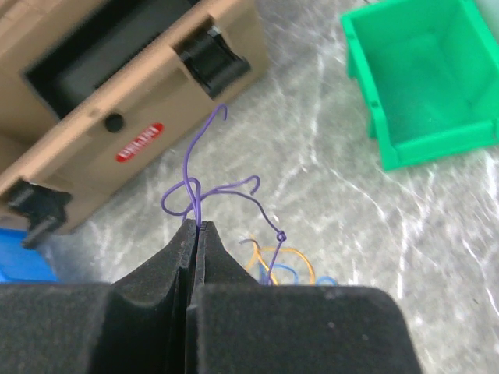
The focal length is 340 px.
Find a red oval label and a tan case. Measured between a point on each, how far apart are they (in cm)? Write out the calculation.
Red oval label: pixel (151, 132), depth ~ 44.7 cm
Tan case: pixel (30, 167), depth ~ 35.9 cm
Gap in the image plane ~ 12.5 cm
Depth gap = 44.7 - 35.9 = 8.8 cm
Total distance = sqrt(gap in the image plane**2 + depth gap**2) = sqrt(12.5**2 + 8.8**2) = 15.3 cm
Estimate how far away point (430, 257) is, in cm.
35.3
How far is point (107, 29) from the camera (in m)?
0.51
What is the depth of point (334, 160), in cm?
41.8
